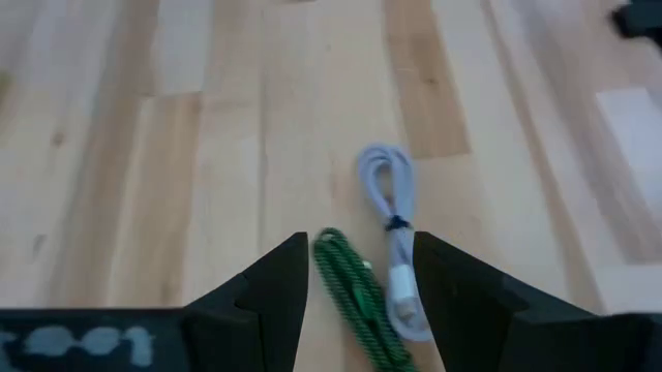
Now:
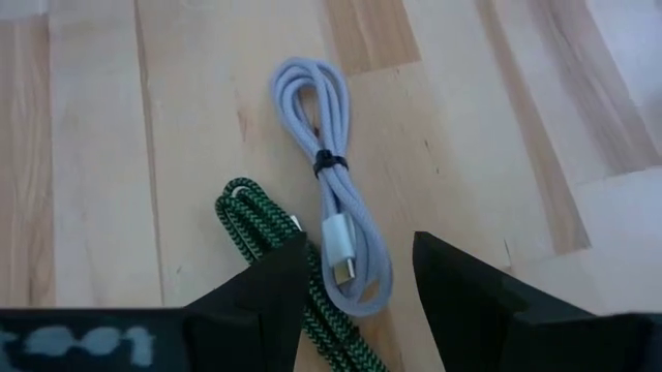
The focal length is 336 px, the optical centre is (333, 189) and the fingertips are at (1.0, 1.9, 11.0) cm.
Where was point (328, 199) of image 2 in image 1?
[395, 252]
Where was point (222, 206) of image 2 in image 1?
[316, 247]
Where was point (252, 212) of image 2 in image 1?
[338, 254]
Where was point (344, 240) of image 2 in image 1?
[408, 284]
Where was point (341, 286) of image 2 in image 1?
[403, 318]
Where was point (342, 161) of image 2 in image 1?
[408, 225]
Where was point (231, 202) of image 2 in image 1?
[323, 244]
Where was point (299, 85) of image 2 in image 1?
[379, 164]
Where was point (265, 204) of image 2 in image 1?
[347, 249]
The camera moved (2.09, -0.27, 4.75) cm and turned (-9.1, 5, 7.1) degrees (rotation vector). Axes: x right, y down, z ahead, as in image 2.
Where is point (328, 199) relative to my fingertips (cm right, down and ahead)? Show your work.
In image 1: (395, 252)
Lens distortion: small
Corrected for the turn = (395, 252) rotated by (9.1, -5, -7.1) degrees = (368, 191)
Disparity in x = 368 − 328 = 40 px
Pixels from centre = 368 − 333 = 35 px
Depth = (focal length × move right − pixels from centre × move ahead) ÷ disparity = (336 × 2.09 − 35 × 4.75) ÷ 40 = (702.24 − 166.25) ÷ 40 = 535.99 ÷ 40 = 13.4 cm
Right of the camera = (x − centre x) × depth ÷ focal length = (328 − 333) × 13.4 ÷ 336 = -0.2 cm
Down from the camera = (y − centre y) × depth ÷ focal length = (199 − 189) × 13.4 ÷ 336 = 0.4 cm
Offset = (right, down, depth) − fingertips = (-0.2, 0.4, 13.4) − (1.0, 1.9, 11.0) = (-1.2, -1.5, 2.4) cm
If I closed now, would that point be between the fingertips? no
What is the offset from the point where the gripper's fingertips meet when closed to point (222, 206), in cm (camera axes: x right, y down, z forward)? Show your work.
In image 1: (316, 247)
Lens distortion: small
Corrected for the turn = (316, 247) rotated by (9.1, -5, -7.1) degrees = (291, 197)
Disparity in x = 291 − 222 = 69 px
Pixels from centre = 291 − 333 = -42 px
Depth = (focal length × move right − pixels from centre × move ahead) ÷ disparity = (336 × 2.09 − (-42) × 4.75) ÷ 69 = (702.24 − (-199.5)) ÷ 69 = 901.74 ÷ 69 = 13.1 cm
Right of the camera = (x − centre x) × depth ÷ focal length = (222 − 333) × 13.1 ÷ 336 = -4.3 cm
Down from the camera = (y − centre y) × depth ÷ focal length = (206 − 189) × 13.1 ÷ 336 = 0.7 cm
Offset = (right, down, depth) − fingertips = (-4.3, 0.7, 13.1) − (1.0, 1.9, 11.0) = (-5.3, -1.2, 2.1) cm
If I closed now, would that point be between the fingertips? no
